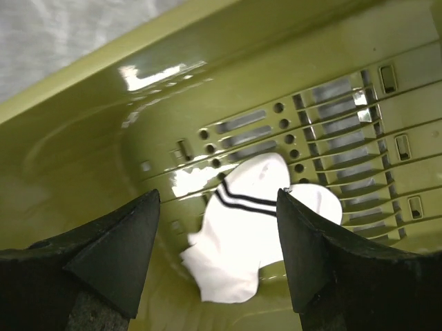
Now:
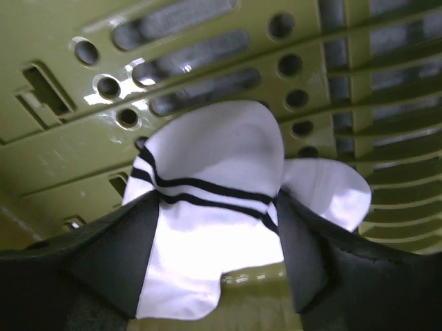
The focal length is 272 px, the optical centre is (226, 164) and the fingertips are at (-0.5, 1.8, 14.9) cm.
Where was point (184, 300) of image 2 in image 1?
[234, 286]
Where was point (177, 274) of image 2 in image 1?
[230, 264]
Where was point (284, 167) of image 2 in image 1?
[290, 188]
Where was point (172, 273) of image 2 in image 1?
[227, 263]
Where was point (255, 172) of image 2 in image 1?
[275, 190]
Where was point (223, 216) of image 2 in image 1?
[259, 217]
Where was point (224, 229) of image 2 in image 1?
[259, 226]
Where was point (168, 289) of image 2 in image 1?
[224, 277]
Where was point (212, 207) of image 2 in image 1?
[254, 211]
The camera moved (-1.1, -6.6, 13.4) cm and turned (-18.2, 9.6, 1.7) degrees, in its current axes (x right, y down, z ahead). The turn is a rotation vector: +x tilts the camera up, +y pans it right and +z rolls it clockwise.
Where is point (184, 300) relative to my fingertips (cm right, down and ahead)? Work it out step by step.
Match in image 1: (234, 286)
Lens distortion: small
With the camera's turn undone = (234, 286) rotated by (18.2, -9.6, -1.7) degrees = (191, 193)
Disparity in y = 193 - 300 = -107 px
Pixels from centre = 193 - 164 = 29 px
Depth = (focal length * move down - pixels from centre * move ahead) / disparity = (272 * (-6.6) - 29 * 13.4) / (-107) = (-1795.2 - 388.6) / (-107) = -2183.8 / (-107) = 20.4 cm
Right of the camera ~ -3.2 cm
Down from the camera ~ 10.3 cm
Offset = (right, down, depth) - fingertips = (-3.2, 10.3, 20.4) - (-0.5, 1.8, 14.9) = (-2.7, 8.5, 5.5) cm
Between the fingers? no
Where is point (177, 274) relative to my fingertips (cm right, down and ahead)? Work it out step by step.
Match in image 1: (230, 264)
Lens distortion: small
With the camera's turn undone = (230, 264) rotated by (18.2, -9.6, -1.7) degrees = (186, 174)
Disparity in y = 174 - 274 = -100 px
Pixels from centre = 174 - 164 = 10 px
Depth = (focal length * move down - pixels from centre * move ahead) / disparity = (272 * (-6.6) - 10 * 13.4) / (-100) = (-1795.2 - 134) / (-100) = -1929.2 / (-100) = 19.3 cm
Right of the camera = (x - centre x) * depth / focal length = (177 - 226) * 19.3 / 272 = -3.5 cm
Down from the camera = (y - centre y) * depth / focal length = (274 - 164) * 19.3 / 272 = 7.8 cm
Offset = (right, down, depth) - fingertips = (-3.5, 7.8, 19.3) - (-0.5, 1.8, 14.9) = (-3.0, 6.0, 4.4) cm
Between the fingers? no
